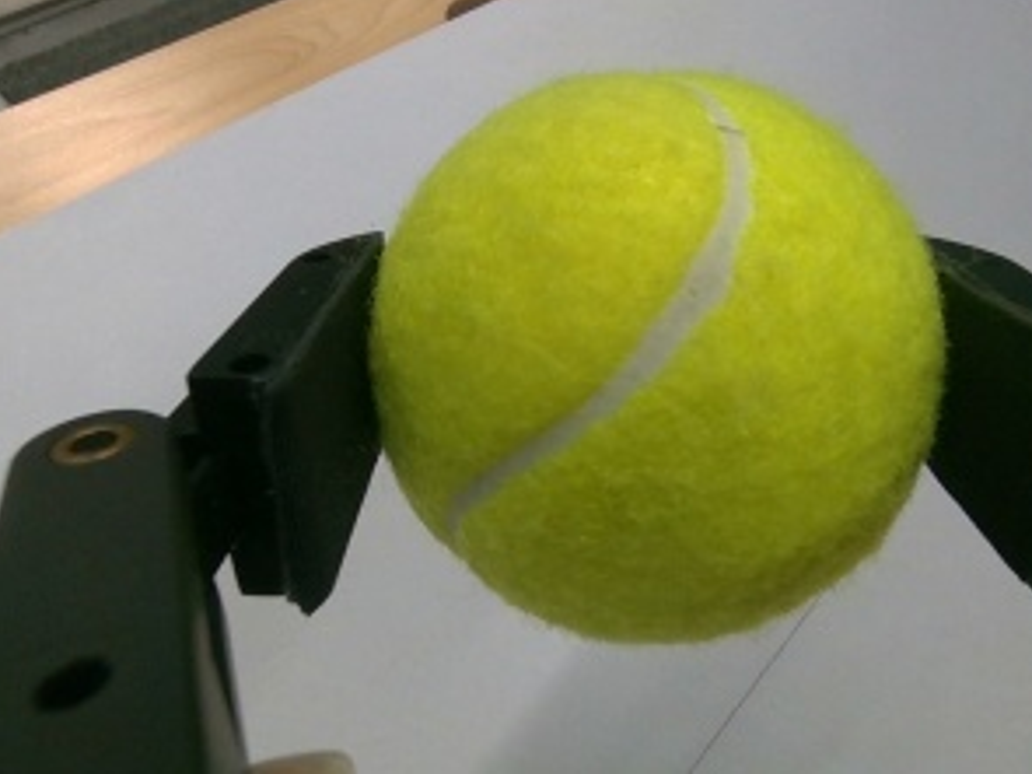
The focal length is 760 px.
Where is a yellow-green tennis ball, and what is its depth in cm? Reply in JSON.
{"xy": [659, 337], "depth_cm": 7.3}
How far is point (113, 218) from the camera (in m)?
0.293
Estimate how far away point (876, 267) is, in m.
0.080
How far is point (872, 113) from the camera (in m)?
0.378
